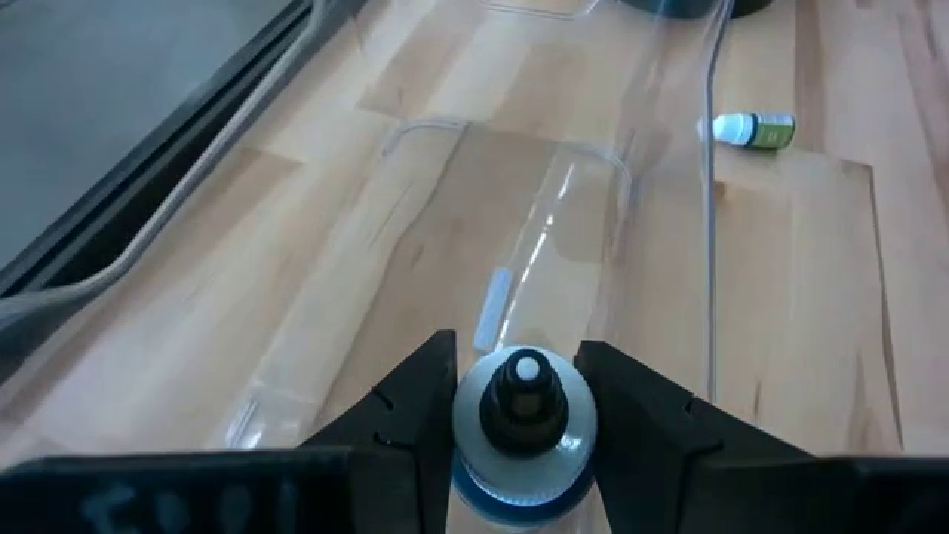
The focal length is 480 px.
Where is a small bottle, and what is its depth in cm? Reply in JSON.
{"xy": [756, 131], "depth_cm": 27.3}
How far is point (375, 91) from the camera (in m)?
0.313
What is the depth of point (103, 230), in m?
0.233
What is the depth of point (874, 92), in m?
0.313
